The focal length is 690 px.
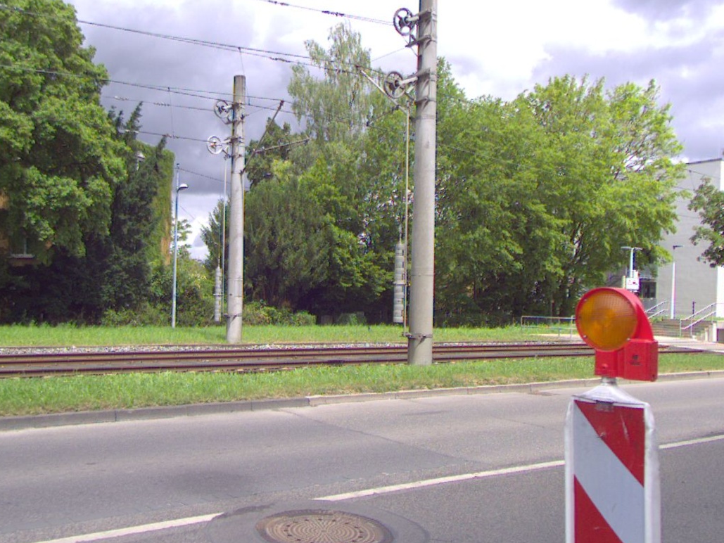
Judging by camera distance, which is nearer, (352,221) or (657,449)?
(657,449)

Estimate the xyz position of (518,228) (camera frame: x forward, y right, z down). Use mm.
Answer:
(45988, 9542, -2553)

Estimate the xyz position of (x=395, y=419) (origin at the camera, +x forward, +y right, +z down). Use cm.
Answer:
(869, 39, 176)

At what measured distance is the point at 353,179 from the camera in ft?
147

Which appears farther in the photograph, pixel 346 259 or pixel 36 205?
pixel 346 259

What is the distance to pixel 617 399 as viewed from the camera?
2367mm

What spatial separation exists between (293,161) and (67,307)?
18.6 m

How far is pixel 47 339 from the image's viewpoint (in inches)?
700

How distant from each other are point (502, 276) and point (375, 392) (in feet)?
135

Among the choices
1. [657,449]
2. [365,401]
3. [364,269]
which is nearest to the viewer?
[657,449]

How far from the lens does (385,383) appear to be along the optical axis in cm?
1140

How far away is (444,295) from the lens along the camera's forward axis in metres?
49.1

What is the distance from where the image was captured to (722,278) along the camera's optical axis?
66889mm

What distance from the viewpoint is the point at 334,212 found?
42277mm

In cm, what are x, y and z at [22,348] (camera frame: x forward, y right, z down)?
(1684, -880, 191)

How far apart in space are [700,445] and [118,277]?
90.4 ft

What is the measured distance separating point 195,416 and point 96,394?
4.30ft

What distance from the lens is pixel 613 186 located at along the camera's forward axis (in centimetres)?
4988

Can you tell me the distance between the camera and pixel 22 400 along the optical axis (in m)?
7.75

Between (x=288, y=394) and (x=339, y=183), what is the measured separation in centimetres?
3302

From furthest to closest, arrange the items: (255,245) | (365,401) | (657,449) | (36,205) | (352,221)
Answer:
(352,221) > (255,245) > (36,205) > (365,401) > (657,449)

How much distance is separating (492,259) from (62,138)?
2794 centimetres

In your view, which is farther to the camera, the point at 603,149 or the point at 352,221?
the point at 603,149
